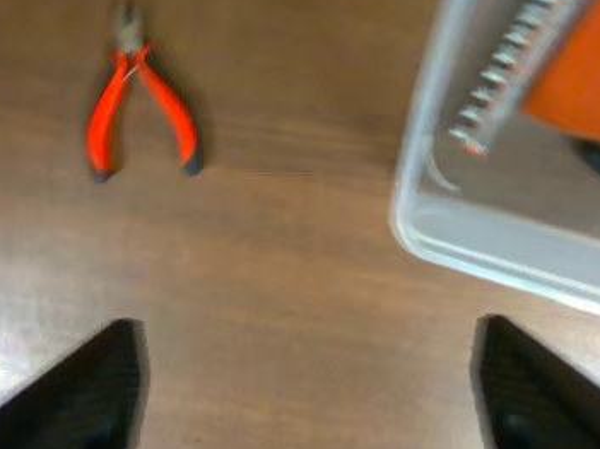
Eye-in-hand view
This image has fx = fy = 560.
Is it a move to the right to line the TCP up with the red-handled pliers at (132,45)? no
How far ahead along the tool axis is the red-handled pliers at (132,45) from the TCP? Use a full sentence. For the fingertips to be even with the red-handled pliers at (132,45), the arm must advance 0.259 m.
